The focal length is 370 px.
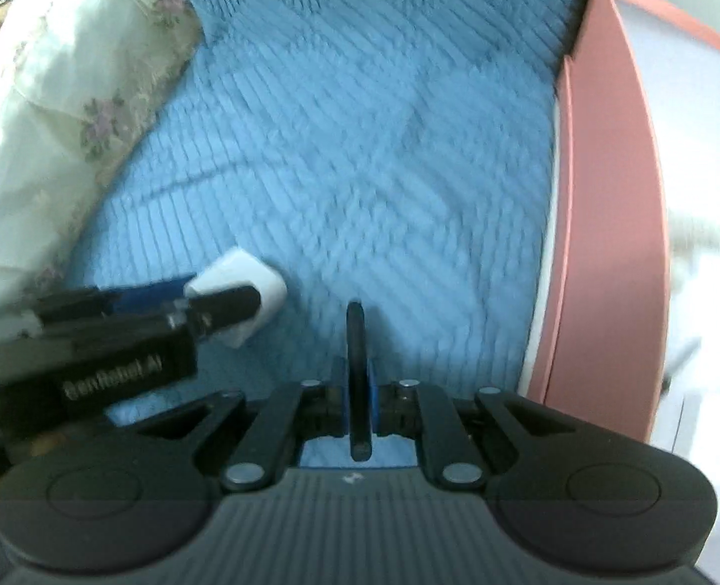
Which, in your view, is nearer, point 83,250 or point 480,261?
point 480,261

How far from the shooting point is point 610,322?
0.381 feet

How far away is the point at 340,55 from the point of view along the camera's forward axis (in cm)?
27.3

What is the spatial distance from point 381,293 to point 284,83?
206mm

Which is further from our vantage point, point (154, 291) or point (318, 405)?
point (154, 291)

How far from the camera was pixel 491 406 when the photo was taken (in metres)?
0.080

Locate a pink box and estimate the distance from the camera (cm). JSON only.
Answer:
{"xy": [608, 219], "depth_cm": 13.4}

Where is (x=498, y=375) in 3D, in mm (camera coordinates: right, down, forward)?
(78, 48, 194)

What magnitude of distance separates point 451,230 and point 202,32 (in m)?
0.340

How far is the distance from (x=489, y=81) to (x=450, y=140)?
74 mm

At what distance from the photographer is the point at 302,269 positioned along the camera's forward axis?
0.225 m

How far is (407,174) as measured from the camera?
9.17 inches

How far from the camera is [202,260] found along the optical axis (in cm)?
23.7

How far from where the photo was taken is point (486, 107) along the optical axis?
0.797 feet

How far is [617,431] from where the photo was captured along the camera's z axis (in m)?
0.089

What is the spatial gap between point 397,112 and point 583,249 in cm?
16.9

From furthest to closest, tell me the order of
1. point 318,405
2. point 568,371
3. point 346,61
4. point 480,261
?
point 346,61, point 480,261, point 568,371, point 318,405

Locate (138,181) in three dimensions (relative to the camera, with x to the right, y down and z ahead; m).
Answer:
(-0.194, -0.095, 0.268)
